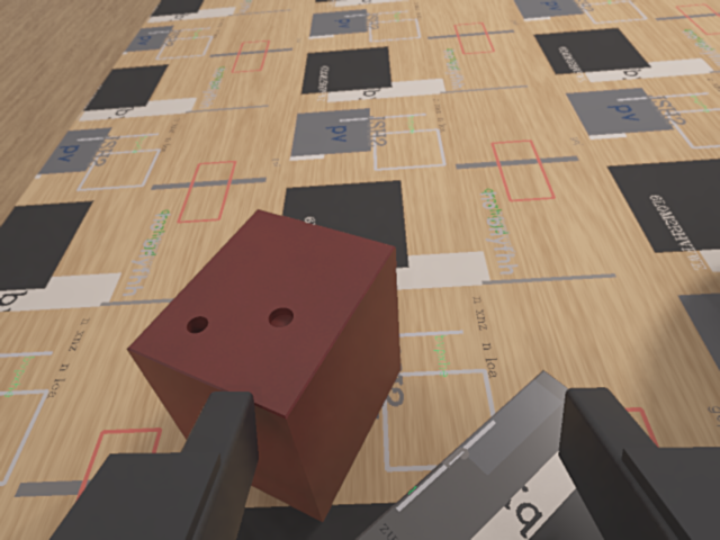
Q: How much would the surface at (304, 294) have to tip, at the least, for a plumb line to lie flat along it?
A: 90 deg
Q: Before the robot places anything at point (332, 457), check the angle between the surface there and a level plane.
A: 90 deg
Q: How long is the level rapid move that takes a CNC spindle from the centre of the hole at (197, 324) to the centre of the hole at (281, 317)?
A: 2 centimetres
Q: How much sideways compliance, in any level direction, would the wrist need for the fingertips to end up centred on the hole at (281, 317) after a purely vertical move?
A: 4 centimetres
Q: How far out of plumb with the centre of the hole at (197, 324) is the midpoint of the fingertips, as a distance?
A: 6 centimetres
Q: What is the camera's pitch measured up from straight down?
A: 45 deg
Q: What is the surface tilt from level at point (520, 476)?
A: 0 deg
